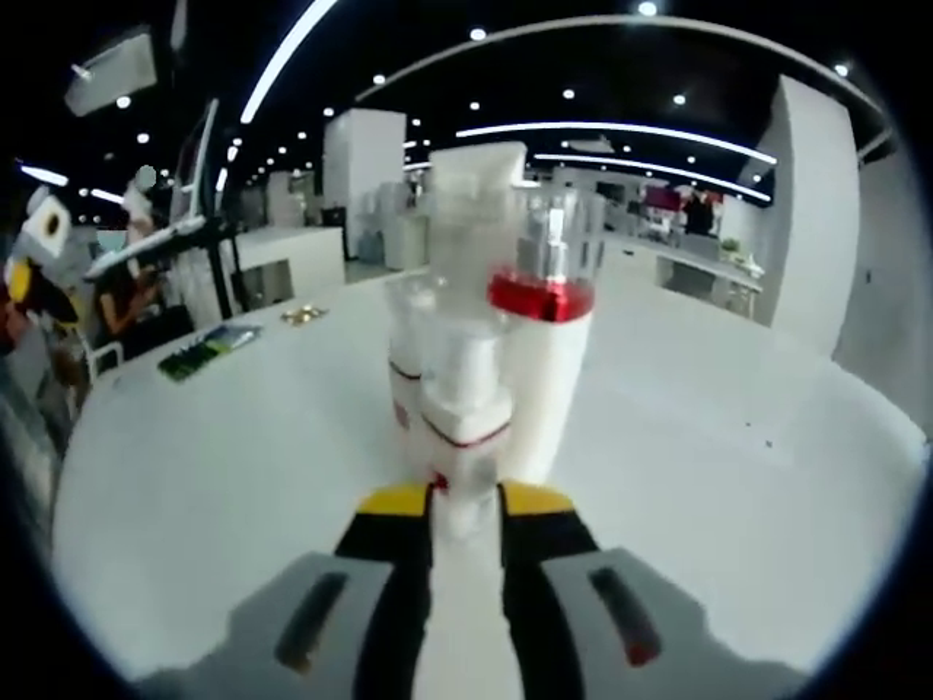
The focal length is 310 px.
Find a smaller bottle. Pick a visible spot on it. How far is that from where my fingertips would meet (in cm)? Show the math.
Where the fingertips would meet: pixel (491, 472), depth ≈ 12.8 cm
Smaller bottle: pixel (464, 394), depth ≈ 10.0 cm
Ahead = object depth - fingertip depth = 10.0 - 12.8 = -2.8 cm
Right of the fingertips ≈ -1.2 cm
Down from the fingertips ≈ -4.0 cm
Straight-line distance = sqrt(ahead^2 + right^2 + down^2) = sqrt((-2.8)^2 + (-1.2)^2 + (-4.0)^2) = 5.0 cm
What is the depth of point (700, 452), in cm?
18.4
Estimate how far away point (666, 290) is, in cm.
66.5
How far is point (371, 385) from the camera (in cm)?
26.7
